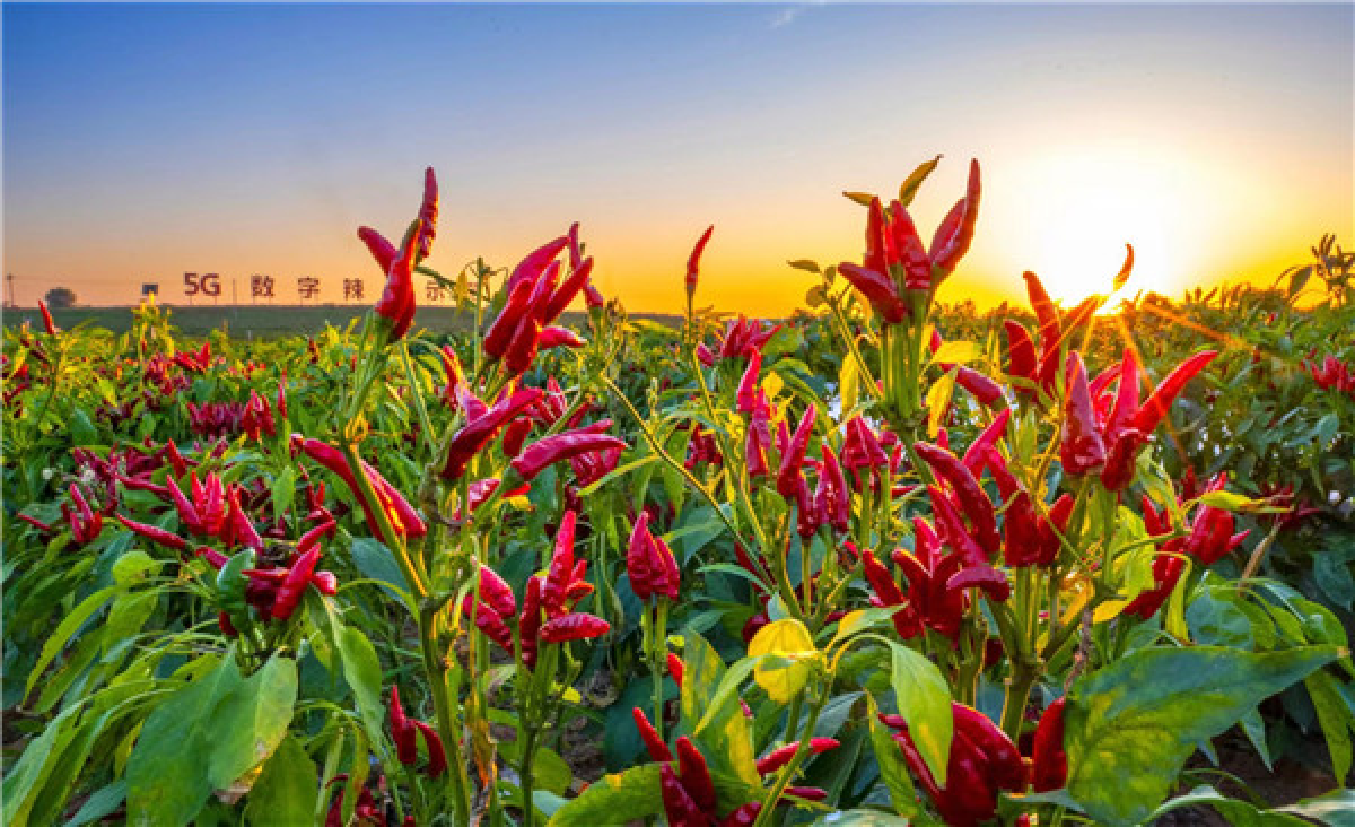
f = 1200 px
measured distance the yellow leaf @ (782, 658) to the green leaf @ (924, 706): 74 millimeters.
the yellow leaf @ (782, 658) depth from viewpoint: 602 millimeters.
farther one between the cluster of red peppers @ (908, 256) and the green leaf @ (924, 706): The cluster of red peppers.
